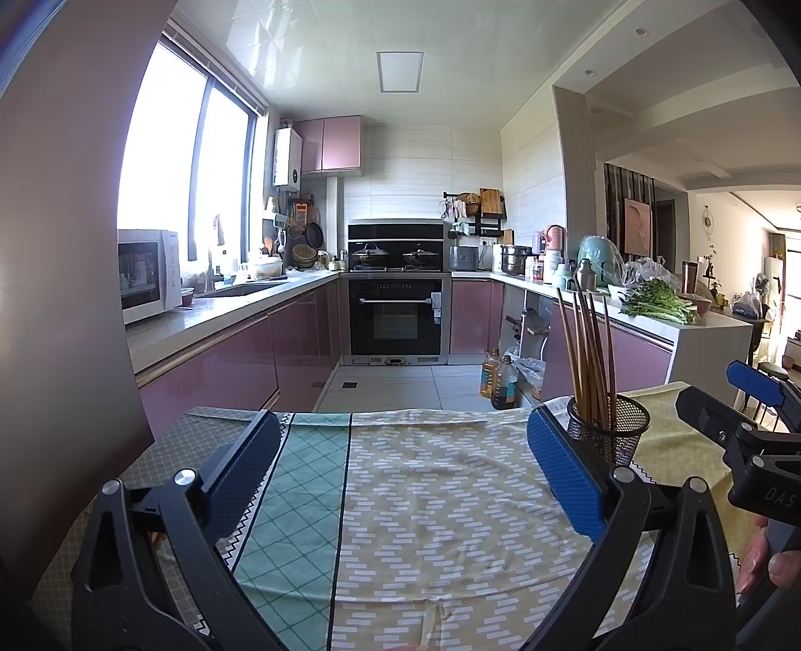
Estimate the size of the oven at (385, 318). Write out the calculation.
Physical size ~ 85.5 cm
Opposite edges: (345, 318), (449, 318)
Size in pixels = 449 - 345 = 104 px
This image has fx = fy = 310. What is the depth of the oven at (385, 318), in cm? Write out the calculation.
Depth = focal length * physical size / size in pixels = 310 * 85.5 / 104 = 254.9 cm
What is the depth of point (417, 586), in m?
0.167
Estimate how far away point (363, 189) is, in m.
2.788
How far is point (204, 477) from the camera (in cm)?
6.6
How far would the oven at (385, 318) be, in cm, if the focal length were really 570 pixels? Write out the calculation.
Depth = focal length * physical size / size in pixels = 570 * 85.5 / 104 = 468.6 cm
